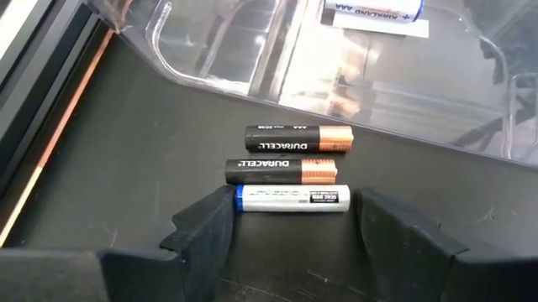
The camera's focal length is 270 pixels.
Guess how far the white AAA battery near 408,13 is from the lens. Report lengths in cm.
11.7 cm
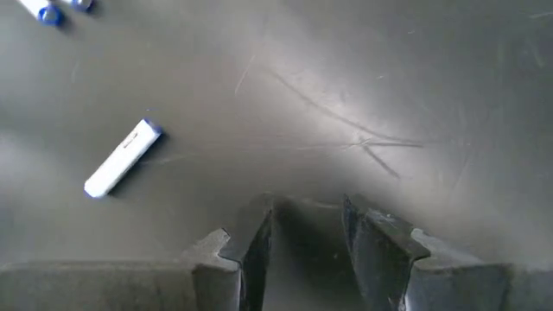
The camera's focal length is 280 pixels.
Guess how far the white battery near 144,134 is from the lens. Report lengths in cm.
12.7 cm
